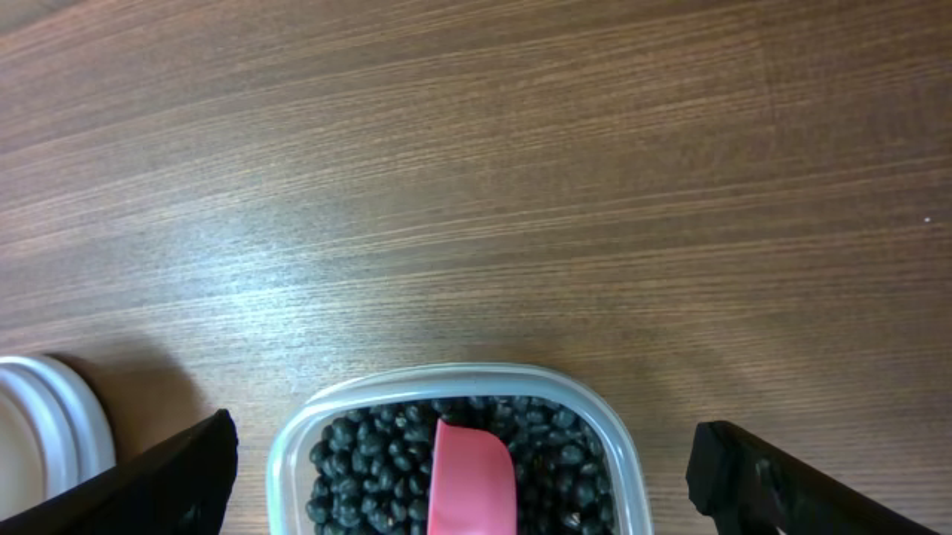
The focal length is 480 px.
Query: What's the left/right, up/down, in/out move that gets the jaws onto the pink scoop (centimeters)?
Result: Right by 0cm, down by 8cm, forward by 6cm.
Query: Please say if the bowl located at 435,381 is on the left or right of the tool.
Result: Left.
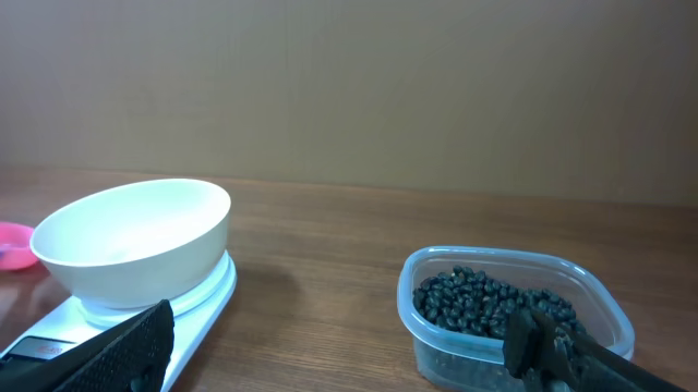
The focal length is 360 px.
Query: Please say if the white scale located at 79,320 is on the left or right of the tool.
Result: Left.
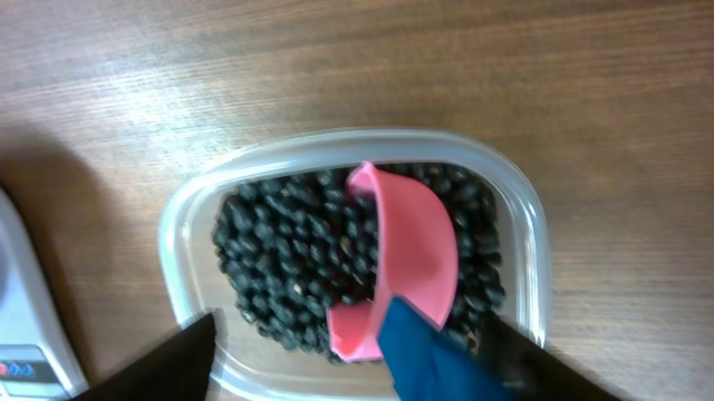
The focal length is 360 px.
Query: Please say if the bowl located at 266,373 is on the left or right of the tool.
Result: Left.
